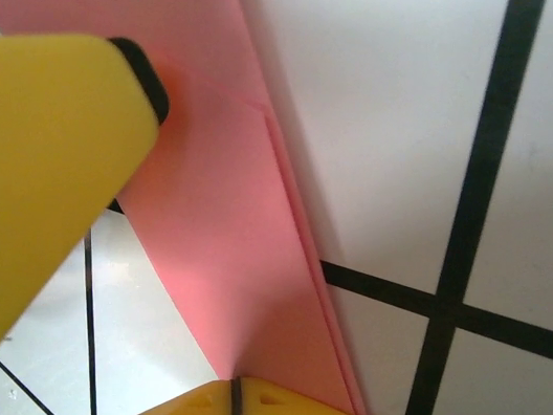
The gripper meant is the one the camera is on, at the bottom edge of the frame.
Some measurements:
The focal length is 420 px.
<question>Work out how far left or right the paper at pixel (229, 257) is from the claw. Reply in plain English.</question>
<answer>From here, 0.2 centimetres to the left.</answer>
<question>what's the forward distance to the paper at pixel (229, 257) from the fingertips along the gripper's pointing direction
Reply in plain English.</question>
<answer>About 0.8 centimetres, forward only.</answer>
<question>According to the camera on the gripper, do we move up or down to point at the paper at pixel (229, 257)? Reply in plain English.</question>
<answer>Direction: up.</answer>
